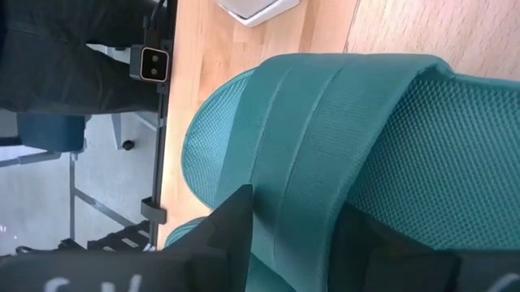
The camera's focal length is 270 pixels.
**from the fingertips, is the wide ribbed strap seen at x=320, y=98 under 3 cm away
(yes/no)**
no

